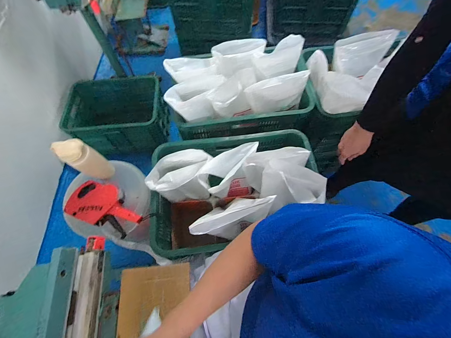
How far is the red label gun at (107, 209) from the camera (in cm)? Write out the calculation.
Endpoints: (73, 192), (141, 221)
Real size: about 22.8 cm
Size in pixels = sqrt((141 - 73)^2 + (221 - 192)^2) = 74 px
Focal length: about 210 px
Distance from the camera = focal length * real size / size in pixels = 210 * 22.8 / 74 = 64.7 cm
